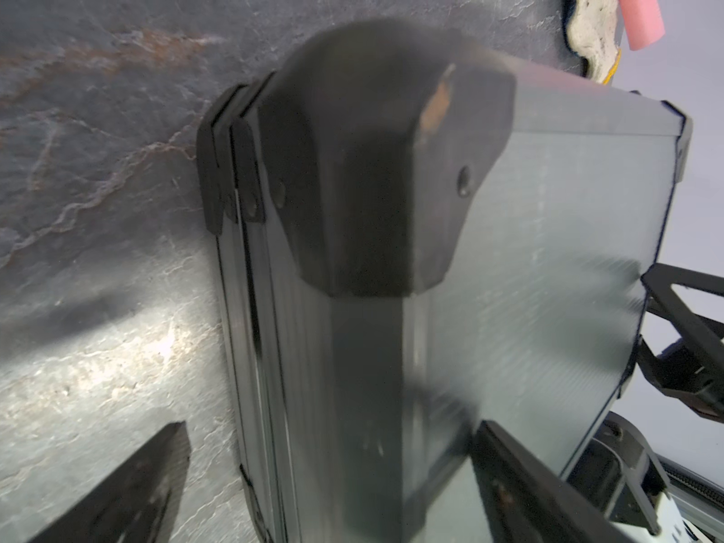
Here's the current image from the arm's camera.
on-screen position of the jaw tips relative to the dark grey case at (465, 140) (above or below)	Below.
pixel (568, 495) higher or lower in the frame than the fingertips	Lower.
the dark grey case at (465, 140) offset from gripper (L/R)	Right: 2.7 centimetres.
